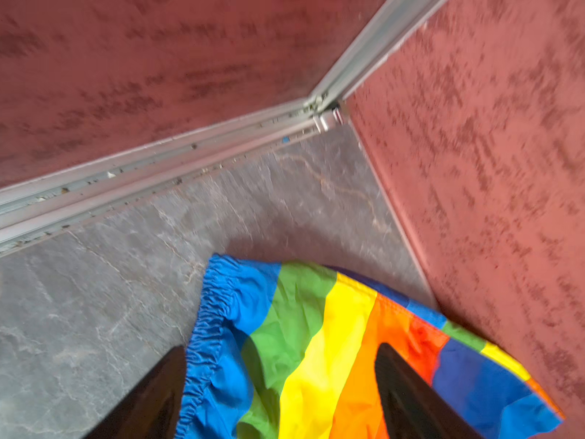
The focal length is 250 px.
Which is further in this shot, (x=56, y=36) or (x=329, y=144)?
(x=329, y=144)

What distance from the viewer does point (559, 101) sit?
9.01 inches

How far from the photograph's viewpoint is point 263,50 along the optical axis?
0.235 m

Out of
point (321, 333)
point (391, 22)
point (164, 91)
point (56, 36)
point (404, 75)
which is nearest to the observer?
point (56, 36)

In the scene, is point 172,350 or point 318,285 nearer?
point 172,350

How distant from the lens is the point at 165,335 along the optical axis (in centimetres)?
21.5

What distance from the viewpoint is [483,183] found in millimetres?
298

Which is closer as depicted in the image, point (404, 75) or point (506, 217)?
point (506, 217)

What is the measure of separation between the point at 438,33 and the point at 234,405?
390mm

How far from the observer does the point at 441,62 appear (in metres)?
0.282

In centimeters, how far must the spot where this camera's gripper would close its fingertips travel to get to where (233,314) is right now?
13.3

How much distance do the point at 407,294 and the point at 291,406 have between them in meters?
0.211

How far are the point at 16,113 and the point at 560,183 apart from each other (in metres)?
0.451

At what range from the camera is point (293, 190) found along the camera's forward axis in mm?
304

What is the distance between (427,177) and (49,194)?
0.433 meters

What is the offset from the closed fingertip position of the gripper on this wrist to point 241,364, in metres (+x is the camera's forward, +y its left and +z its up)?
(0.107, 0.037, -0.061)

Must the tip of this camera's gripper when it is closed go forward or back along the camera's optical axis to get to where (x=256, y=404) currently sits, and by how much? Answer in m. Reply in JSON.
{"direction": "forward", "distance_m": 0.107}

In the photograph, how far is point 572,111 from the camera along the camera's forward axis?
0.225 meters

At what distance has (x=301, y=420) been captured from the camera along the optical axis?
0.259m

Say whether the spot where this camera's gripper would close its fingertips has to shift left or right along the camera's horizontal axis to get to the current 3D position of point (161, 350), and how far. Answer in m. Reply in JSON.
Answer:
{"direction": "left", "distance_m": 0.110}

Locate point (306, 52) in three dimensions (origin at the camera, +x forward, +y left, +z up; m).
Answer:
(0.277, -0.016, 0.176)

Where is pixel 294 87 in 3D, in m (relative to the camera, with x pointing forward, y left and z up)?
(0.344, -0.001, 0.172)

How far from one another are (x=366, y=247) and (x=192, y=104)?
0.882ft

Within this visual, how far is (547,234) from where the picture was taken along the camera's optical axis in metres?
0.272

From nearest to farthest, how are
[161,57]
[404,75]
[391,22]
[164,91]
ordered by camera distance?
[161,57] < [164,91] < [391,22] < [404,75]

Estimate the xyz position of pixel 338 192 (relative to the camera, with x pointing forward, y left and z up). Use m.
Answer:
(0.336, -0.060, 0.033)

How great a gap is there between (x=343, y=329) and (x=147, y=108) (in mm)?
283
